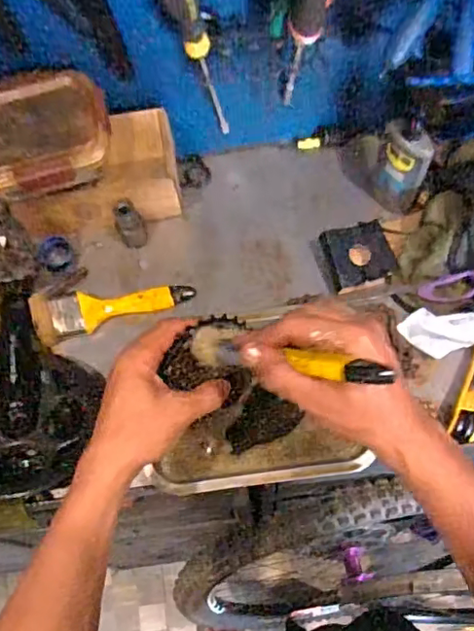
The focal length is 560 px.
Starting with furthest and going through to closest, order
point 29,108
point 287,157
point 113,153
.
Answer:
point 287,157, point 113,153, point 29,108

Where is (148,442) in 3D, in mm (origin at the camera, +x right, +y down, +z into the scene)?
(-68, 103, 428)

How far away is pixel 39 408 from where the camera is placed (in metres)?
0.639

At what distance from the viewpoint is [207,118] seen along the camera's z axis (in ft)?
2.406

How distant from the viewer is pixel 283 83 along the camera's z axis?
27.86 inches

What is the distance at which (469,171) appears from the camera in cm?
68.5

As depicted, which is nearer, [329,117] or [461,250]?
[461,250]

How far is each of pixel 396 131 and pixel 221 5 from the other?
0.713ft

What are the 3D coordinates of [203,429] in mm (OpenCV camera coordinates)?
(-35, 132, 611)

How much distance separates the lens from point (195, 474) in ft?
1.954

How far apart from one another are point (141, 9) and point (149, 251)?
24.1 cm

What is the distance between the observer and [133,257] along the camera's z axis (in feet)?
2.461

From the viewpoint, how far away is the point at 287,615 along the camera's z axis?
1158 millimetres

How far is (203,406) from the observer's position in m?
0.447

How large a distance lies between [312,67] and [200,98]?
13.0 centimetres

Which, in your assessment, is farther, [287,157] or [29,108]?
[287,157]

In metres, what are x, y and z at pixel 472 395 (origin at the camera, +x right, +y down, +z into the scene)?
(0.266, 0.094, 0.610)

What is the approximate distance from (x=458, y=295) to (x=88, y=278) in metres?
0.442

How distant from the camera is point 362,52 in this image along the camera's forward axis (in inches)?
27.43

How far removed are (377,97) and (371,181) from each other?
88 millimetres

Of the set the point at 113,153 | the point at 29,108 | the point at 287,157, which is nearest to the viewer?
the point at 29,108

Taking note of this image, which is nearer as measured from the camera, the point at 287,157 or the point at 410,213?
the point at 410,213

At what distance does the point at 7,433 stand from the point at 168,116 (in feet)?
1.310
